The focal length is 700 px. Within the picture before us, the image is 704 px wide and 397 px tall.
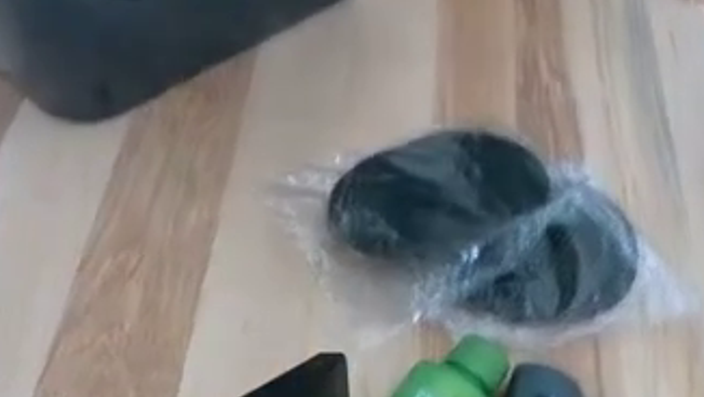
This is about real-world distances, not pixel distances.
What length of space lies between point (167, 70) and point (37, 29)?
0.063 metres

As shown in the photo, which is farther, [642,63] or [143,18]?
[642,63]

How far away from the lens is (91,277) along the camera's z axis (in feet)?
0.944

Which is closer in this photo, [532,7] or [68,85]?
[68,85]

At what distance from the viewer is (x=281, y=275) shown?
11.61 inches

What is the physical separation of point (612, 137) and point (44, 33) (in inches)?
10.20

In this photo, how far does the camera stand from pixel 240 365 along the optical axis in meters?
0.271

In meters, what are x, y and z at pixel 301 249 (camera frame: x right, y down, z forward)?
(-0.020, 0.022, 0.302)

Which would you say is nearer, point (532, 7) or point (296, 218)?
point (296, 218)

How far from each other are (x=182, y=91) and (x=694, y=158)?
261mm

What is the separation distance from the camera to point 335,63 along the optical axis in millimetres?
370

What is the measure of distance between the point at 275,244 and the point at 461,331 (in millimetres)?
85

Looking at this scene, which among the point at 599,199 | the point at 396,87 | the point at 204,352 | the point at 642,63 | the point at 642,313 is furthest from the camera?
the point at 642,63

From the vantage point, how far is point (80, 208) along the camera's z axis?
30.6 centimetres

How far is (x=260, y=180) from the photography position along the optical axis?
1.057ft

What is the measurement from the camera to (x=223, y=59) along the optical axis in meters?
0.360

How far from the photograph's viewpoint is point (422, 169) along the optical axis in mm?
316

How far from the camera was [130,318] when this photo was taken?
279mm

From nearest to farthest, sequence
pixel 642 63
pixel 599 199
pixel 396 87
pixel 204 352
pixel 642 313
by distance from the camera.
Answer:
1. pixel 204 352
2. pixel 642 313
3. pixel 599 199
4. pixel 396 87
5. pixel 642 63

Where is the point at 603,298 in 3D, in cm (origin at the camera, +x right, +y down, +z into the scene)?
(11.0, 4.3, 29.1)

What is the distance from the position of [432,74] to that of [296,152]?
0.089m

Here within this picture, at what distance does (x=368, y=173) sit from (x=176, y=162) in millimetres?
82

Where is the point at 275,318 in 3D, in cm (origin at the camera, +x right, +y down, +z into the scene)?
(-2.9, 4.8, 28.3)
